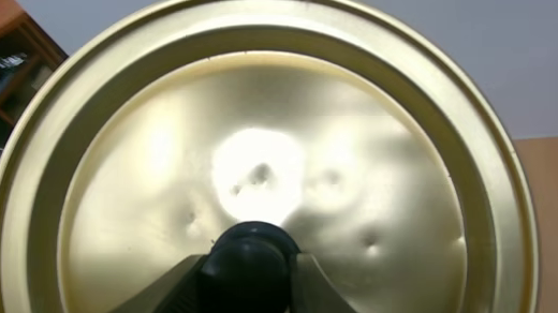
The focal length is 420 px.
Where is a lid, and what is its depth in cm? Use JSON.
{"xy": [287, 107], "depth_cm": 16.1}
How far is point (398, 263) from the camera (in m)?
0.153
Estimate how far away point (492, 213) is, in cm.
14.5
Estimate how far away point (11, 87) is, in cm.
196.2
